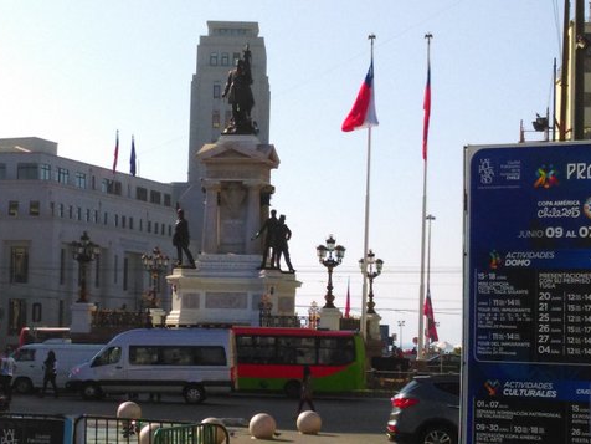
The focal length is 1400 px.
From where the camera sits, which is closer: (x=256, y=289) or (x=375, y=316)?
(x=256, y=289)

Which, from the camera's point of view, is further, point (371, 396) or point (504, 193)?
point (371, 396)

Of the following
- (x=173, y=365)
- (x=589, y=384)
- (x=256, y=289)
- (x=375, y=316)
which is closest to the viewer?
(x=589, y=384)

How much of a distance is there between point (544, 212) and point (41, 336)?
67.4 m

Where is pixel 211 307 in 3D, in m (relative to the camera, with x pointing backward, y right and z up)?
(-57.37, -3.44, -3.52)

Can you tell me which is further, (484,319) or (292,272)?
(292,272)

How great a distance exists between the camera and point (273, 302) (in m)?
57.7

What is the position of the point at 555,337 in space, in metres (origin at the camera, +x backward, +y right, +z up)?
(-10.61, 1.96, -0.87)

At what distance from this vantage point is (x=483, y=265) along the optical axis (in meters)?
11.0

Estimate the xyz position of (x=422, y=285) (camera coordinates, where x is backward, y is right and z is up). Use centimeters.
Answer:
(-6554, 594, -296)

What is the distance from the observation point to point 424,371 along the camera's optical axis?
58.3 metres

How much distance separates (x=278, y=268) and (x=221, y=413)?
2065cm

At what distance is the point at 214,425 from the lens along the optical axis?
58.3 ft

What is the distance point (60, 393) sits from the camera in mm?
49371

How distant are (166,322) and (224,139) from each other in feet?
26.6

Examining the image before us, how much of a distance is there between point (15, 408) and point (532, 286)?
31329 mm

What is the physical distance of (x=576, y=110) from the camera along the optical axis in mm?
24646

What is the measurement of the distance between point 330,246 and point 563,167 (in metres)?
47.3

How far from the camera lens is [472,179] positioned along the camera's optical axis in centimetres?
1114

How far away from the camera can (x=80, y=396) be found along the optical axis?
4733 centimetres

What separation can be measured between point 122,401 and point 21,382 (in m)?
5.79

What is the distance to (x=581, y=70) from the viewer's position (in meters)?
25.4

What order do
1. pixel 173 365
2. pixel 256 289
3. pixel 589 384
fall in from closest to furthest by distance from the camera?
pixel 589 384 → pixel 173 365 → pixel 256 289
